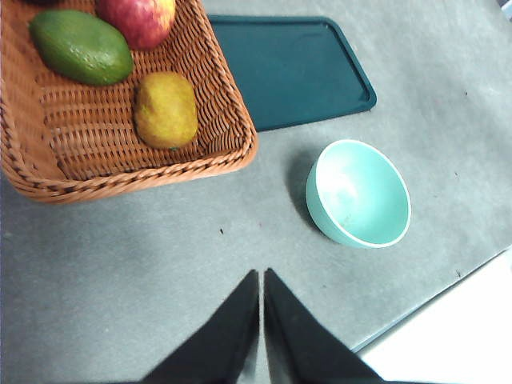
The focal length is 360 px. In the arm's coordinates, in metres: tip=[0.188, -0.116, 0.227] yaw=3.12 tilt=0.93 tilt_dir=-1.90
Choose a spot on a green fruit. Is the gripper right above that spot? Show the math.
Green fruit: at (82, 47)
Going straight down, the gripper lands at: (165, 349)
Gap right in the image ≈ -0.106 m
Gap up in the image ≈ 0.218 m
Image right, in the arm's axes = (cos(yaw), sin(yaw)) = (cos(3.12), sin(3.12)) = (-1.000, 0.022)
Image up, in the arm's axes = (-sin(yaw), cos(yaw)) = (-0.022, -1.000)
Move = gap right × image right + gap up × image up = -0.106 × (-1.000, 0.022) + 0.218 × (-0.022, -1.000) = (0.101, -0.220) m
Goal = tip + move = (0.188, -0.116) + (0.101, -0.220) = (0.289, -0.336) m
Length of the move = √(0.101² + (-0.220)²) = 0.242 m
Lined up (within 0.02 m)? 0.242 ≥ 0.02, so no
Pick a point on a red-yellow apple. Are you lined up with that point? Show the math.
Red-yellow apple: at (138, 18)
Going straight down, the gripper lands at: (165, 349)
Gap right in the image ≈ -0.070 m
Gap up in the image ≈ 0.265 m
Image right, in the arm's axes = (cos(yaw), sin(yaw)) = (cos(3.12), sin(3.12)) = (-1.000, 0.022)
Image up, in the arm's axes = (-sin(yaw), cos(yaw)) = (-0.022, -1.000)
Move = gap right × image right + gap up × image up = -0.070 × (-1.000, 0.022) + 0.265 × (-0.022, -1.000) = (0.064, -0.267) m
Goal = tip + move = (0.188, -0.116) + (0.064, -0.267) = (0.252, -0.383) m
Length of the move = √(0.064² + (-0.267)²) = 0.275 m
Lined up (within 0.02 m)? 0.275 ≥ 0.02, so no
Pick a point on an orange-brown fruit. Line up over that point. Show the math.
Orange-brown fruit: at (166, 109)
Going straight down, the gripper lands at: (165, 349)
Gap right in the image ≈ -0.033 m
Gap up in the image ≈ 0.181 m
Image right, in the arm's axes = (cos(yaw), sin(yaw)) = (cos(3.12), sin(3.12)) = (-1.000, 0.022)
Image up, in the arm's axes = (-sin(yaw), cos(yaw)) = (-0.022, -1.000)
Move = gap right × image right + gap up × image up = -0.033 × (-1.000, 0.022) + 0.181 × (-0.022, -1.000) = (0.029, -0.182) m
Goal = tip + move = (0.188, -0.116) + (0.029, -0.182) = (0.217, -0.298) m
Length of the move = √(0.029² + (-0.182)²) = 0.184 m
Lined up before the move (within 0.02 m)? 0.184 ≥ 0.02, so no
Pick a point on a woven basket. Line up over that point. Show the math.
Woven basket: at (48, 136)
Going straight down, the gripper lands at: (165, 349)
Gap right in the image ≈ -0.119 m
Gap up in the image ≈ 0.156 m
Image right, in the arm's axes = (cos(yaw), sin(yaw)) = (cos(3.12), sin(3.12)) = (-1.000, 0.022)
Image up, in the arm's axes = (-sin(yaw), cos(yaw)) = (-0.022, -1.000)
Move = gap right × image right + gap up × image up = -0.119 × (-1.000, 0.022) + 0.156 × (-0.022, -1.000) = (0.116, -0.159) m
Goal = tip + move = (0.188, -0.116) + (0.116, -0.159) = (0.304, -0.275) m
Length of the move = √(0.116² + (-0.159)²) = 0.197 m
Lined up before the move (within 0.02 m)? 0.197 ≥ 0.02, so no
